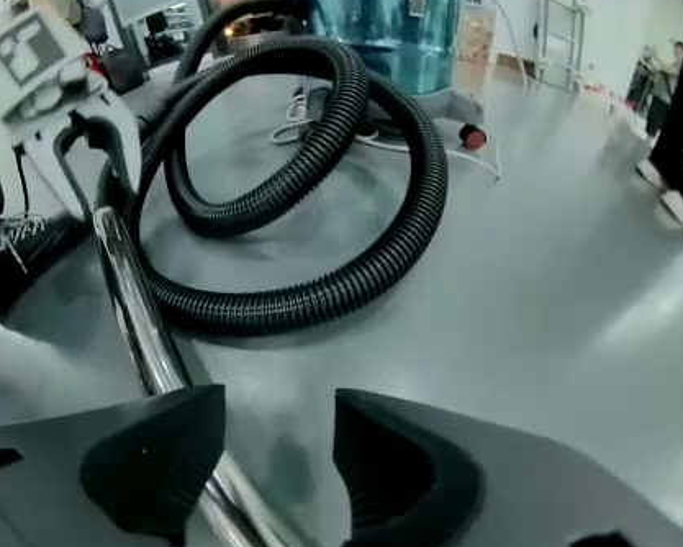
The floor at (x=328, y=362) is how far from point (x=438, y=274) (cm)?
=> 15.9 cm
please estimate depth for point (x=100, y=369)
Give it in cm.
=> 17.2 cm
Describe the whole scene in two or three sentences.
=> A wide-angle view shows a smooth, shiny grey floor with a looped black ribbed hose and a chrome tube. Another gripper is at the left, and a translucent blue-green container stands behind the hose. Farther back are a ladder and part of a person near the right edge.
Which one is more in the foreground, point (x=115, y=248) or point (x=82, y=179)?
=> Point (x=115, y=248)
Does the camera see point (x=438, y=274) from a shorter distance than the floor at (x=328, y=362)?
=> No
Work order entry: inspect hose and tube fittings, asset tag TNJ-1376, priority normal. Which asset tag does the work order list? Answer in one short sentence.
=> The work order lists asset tag TNJ-1376.
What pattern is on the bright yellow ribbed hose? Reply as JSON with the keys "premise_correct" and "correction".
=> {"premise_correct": false, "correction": "The ribbed hose is black, not bright yellow."}
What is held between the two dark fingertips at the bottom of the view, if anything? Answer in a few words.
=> Nothing; they are open.
